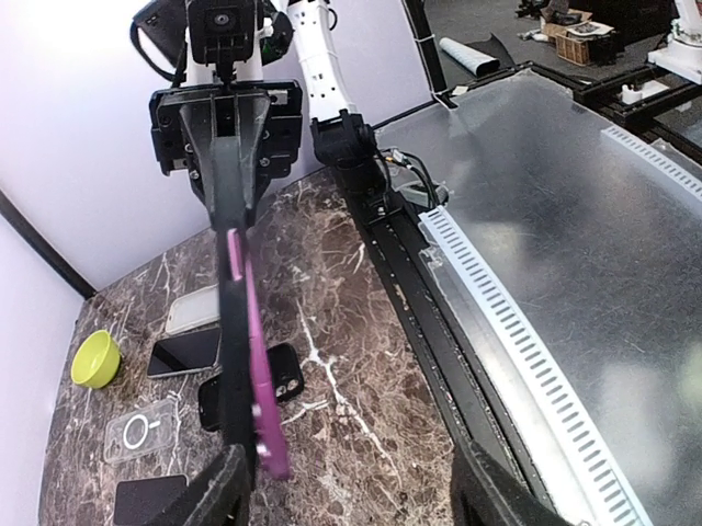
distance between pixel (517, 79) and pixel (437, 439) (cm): 78
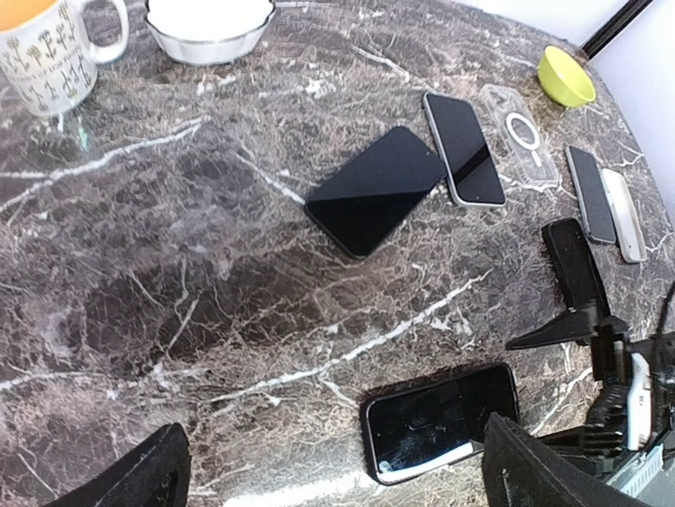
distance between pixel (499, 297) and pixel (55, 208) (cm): 42
